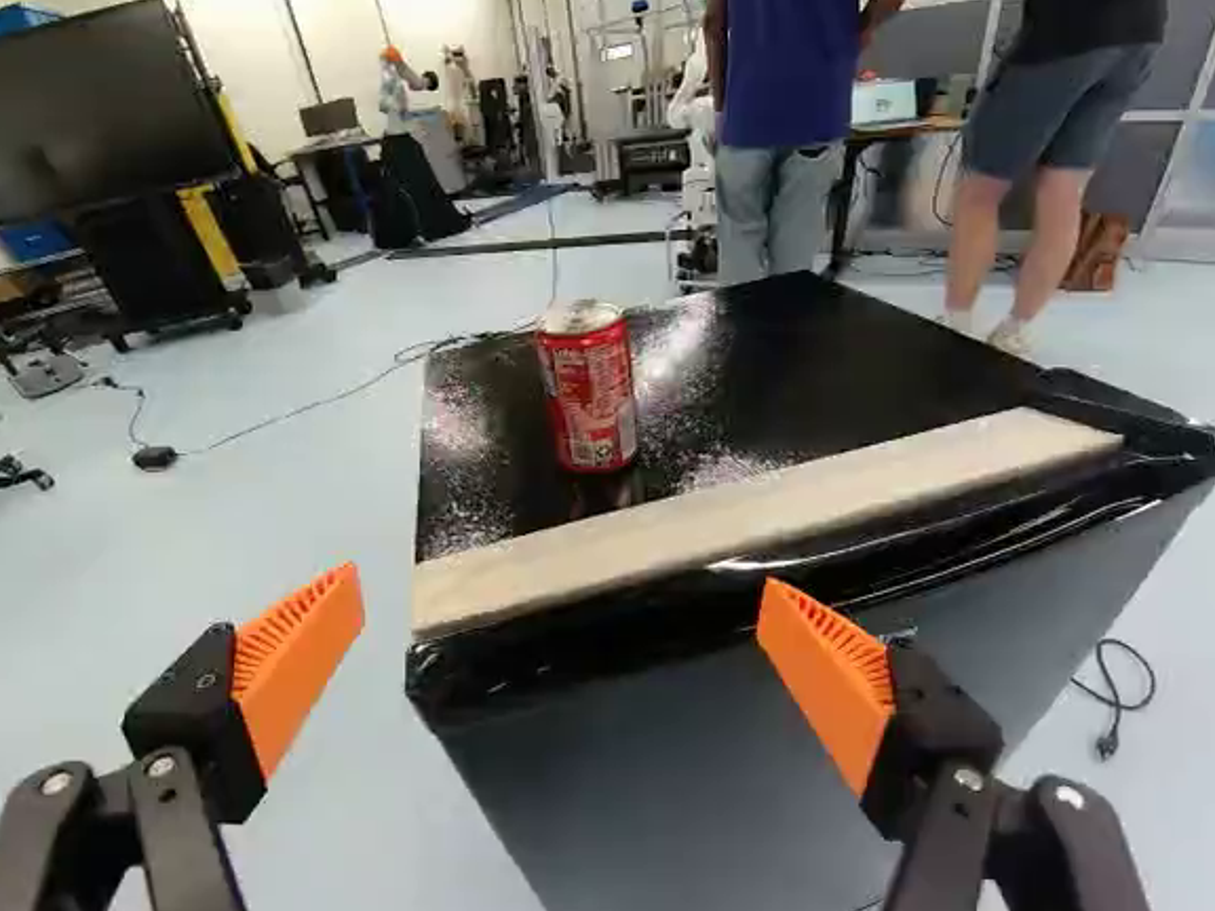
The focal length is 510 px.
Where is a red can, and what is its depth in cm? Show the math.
Location: (581, 334)
Edge pixels: (549, 393), (631, 380)
Size in pixels = sqrt((631 - 549)^2 + (393 - 380)^2) = 83 px
Actual size: about 5.3 cm
Depth = focal length * actual size / size in pixels = 510 * 5.3 / 83 = 32.6 cm
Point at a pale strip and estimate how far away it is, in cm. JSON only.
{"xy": [500, 580], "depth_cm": 28.1}
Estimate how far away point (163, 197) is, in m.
3.24
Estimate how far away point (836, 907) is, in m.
0.66
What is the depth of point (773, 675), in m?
0.28
